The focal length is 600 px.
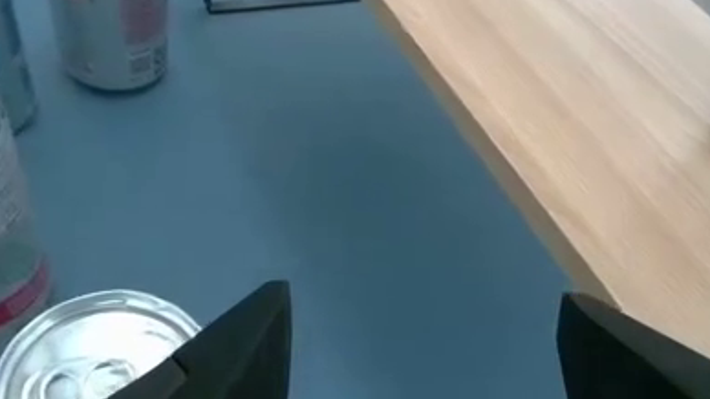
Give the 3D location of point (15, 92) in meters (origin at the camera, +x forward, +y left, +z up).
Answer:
(0.334, 0.186, 0.059)

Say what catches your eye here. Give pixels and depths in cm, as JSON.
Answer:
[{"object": "shelf", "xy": [608, 178], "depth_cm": 21.7}]

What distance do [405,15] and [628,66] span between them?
109 mm

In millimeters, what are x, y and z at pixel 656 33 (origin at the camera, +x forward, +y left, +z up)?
(301, -156, 86)

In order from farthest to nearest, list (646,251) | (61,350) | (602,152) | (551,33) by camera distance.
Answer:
(551,33) > (602,152) > (646,251) > (61,350)

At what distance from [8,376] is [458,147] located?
0.339m

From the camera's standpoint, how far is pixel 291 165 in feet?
1.262

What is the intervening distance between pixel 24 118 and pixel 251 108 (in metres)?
0.136

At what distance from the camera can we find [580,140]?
0.746 feet

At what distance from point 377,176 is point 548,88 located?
16.8cm

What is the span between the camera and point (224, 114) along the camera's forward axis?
401 mm

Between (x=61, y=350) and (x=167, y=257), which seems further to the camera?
(x=167, y=257)

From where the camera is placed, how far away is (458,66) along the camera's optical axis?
23.9 cm

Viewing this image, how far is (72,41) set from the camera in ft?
1.178

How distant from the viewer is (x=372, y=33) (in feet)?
1.665

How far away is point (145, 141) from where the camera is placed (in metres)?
0.370

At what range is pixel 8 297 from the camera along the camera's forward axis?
24.2 centimetres

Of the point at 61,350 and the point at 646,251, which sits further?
the point at 646,251
